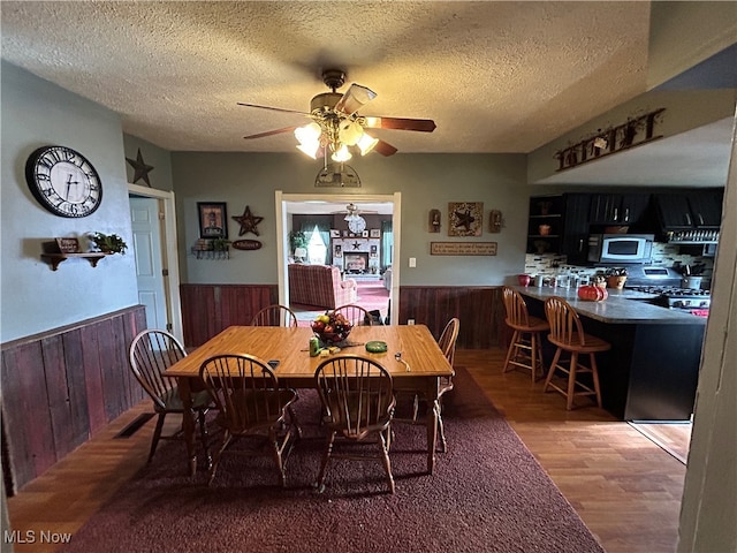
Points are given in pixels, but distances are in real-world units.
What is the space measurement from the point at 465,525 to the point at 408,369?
81cm

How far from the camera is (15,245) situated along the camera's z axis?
2.00m

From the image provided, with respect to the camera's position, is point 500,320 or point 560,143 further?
point 500,320

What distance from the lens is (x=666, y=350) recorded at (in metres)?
2.55

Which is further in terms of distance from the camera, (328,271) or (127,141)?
(328,271)

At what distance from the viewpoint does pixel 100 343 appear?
251 cm

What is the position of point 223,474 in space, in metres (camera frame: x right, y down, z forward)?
(-0.88, 1.21, 2.06)

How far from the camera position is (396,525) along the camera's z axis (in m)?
1.71

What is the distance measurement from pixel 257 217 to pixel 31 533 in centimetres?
313

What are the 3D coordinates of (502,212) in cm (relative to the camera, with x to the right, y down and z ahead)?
(163, -78, 411)

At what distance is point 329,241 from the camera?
36.4 ft

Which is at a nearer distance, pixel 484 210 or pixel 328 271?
pixel 484 210

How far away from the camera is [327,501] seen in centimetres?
186

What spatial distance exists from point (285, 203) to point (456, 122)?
2.21 m

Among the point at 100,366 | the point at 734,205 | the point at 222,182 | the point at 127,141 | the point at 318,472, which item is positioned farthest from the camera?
the point at 222,182

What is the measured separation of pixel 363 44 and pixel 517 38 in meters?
0.81

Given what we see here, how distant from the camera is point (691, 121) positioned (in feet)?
6.57

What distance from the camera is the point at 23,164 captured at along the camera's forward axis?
2.04 meters

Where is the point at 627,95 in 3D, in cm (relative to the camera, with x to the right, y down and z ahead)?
(182, -128, 238)

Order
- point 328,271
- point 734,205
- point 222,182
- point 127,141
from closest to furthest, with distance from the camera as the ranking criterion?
1. point 734,205
2. point 127,141
3. point 222,182
4. point 328,271

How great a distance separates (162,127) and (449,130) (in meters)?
2.66

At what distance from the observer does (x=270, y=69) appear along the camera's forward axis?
2070mm

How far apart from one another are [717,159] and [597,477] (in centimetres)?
262
